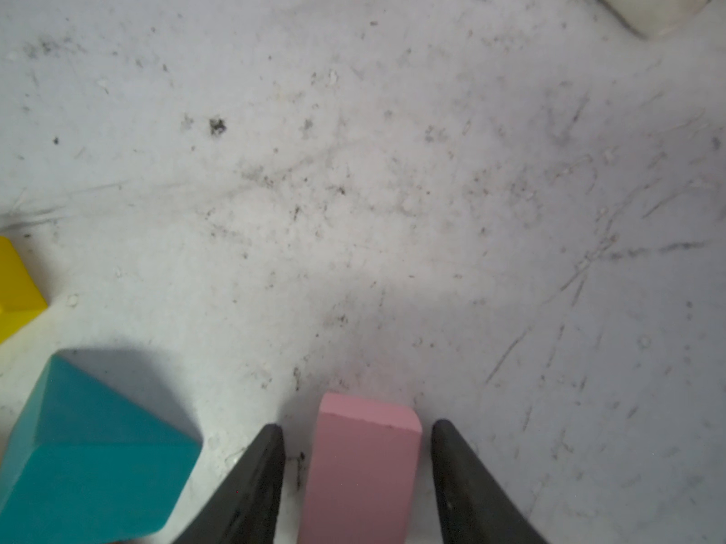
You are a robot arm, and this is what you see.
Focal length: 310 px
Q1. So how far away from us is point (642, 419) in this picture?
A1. 10.1 centimetres

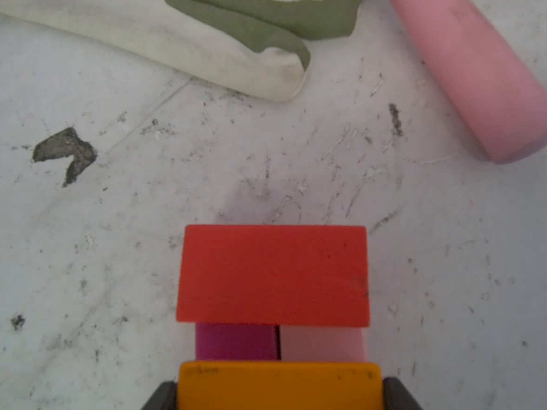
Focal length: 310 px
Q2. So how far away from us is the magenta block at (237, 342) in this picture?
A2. 10.7 centimetres

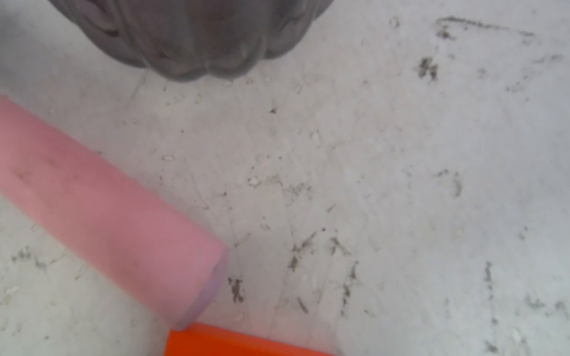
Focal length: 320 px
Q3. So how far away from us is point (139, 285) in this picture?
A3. 7.5 centimetres

